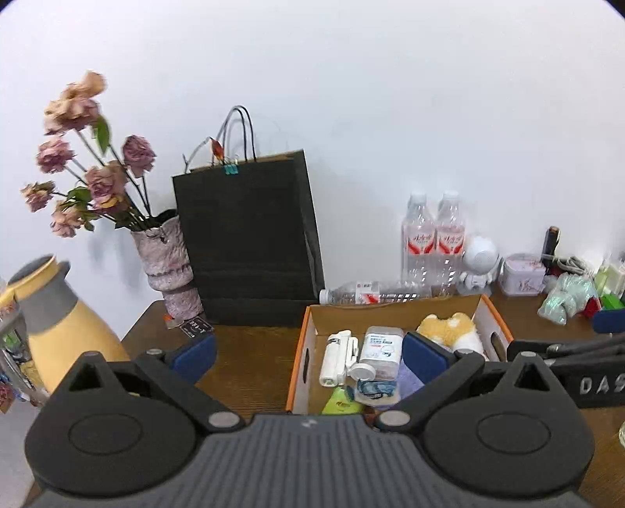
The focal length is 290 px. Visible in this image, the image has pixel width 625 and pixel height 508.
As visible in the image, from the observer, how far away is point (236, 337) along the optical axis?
0.568m

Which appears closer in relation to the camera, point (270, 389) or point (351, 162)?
point (270, 389)

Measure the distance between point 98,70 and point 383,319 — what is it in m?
0.897

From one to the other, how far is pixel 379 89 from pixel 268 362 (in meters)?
0.544

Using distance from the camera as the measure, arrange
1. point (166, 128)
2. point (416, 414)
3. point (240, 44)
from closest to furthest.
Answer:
point (416, 414)
point (240, 44)
point (166, 128)

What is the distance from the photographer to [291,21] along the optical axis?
1.352 ft

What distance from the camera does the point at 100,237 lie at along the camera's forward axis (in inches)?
27.13

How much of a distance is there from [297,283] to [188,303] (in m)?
0.272

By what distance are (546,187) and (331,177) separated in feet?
1.670

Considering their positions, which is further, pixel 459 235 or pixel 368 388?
pixel 459 235

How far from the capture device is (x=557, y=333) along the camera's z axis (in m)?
0.413

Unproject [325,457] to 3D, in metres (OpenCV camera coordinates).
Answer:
(0.003, 0.037, 0.047)

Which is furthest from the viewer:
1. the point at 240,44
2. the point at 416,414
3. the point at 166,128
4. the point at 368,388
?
the point at 166,128

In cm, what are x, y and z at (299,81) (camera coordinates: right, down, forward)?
(-2.2, -34.5, 47.5)

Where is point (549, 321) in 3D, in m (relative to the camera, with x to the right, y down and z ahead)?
(0.495, 0.121, 0.448)

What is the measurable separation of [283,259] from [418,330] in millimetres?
267

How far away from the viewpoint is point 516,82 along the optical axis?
1.310ft

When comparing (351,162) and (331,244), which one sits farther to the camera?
(331,244)

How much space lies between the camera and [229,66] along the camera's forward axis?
46.7 cm

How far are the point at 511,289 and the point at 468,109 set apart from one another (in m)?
0.403

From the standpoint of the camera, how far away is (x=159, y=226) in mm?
532

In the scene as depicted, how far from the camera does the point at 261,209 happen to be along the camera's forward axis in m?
0.485

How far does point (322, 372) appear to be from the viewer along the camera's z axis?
43.2 centimetres
